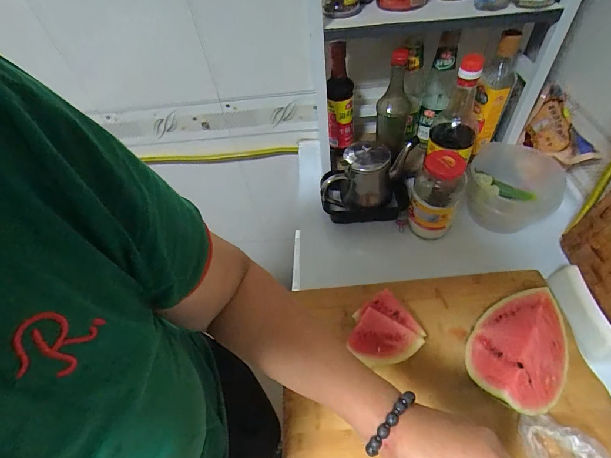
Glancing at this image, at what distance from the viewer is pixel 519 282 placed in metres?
0.556

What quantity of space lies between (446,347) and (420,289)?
0.331ft

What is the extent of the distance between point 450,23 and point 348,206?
34.5 centimetres

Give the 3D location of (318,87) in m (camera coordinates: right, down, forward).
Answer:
(0.030, -0.323, 0.763)

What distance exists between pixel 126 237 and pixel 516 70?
66.7cm

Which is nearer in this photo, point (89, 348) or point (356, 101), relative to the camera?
point (89, 348)

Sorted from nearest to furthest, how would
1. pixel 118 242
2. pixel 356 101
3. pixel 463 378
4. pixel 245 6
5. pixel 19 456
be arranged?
pixel 19 456 → pixel 118 242 → pixel 463 378 → pixel 245 6 → pixel 356 101

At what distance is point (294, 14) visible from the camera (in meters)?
0.547

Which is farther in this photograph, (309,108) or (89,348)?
(309,108)

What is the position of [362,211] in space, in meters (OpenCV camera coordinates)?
(0.112, -0.034, 0.656)

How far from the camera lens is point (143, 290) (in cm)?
21.8

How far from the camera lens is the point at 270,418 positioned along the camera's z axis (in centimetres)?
86.4

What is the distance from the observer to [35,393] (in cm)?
16.0

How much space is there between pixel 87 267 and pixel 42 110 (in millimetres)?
82

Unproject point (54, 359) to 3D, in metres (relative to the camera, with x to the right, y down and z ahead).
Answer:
(-0.123, 0.064, 0.166)

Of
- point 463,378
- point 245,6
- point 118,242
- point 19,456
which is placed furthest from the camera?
point 245,6

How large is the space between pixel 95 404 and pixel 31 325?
0.182ft

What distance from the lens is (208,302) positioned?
1.030 feet

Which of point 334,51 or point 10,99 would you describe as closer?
point 10,99

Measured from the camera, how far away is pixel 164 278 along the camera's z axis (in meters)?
0.226

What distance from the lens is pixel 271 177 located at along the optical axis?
1.003 meters

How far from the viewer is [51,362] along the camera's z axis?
165mm

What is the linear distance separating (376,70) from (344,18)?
0.168 metres
